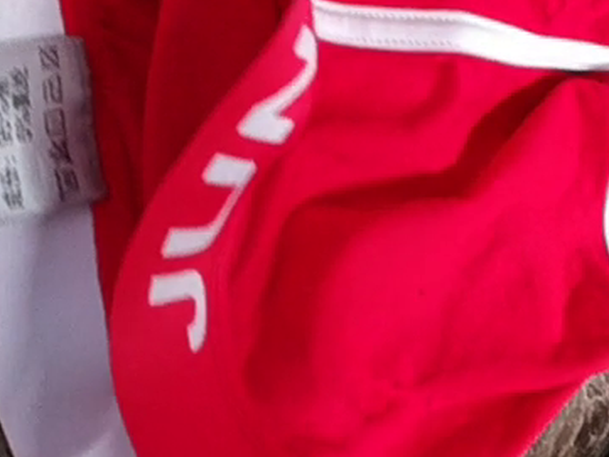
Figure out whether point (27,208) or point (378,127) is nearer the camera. Going with point (27,208).
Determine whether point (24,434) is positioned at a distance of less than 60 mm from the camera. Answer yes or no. no
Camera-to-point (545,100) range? 151 mm from the camera.
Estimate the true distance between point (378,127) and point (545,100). Around 57 mm.
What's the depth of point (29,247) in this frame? 101 mm.
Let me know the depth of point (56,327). 107 mm or so.
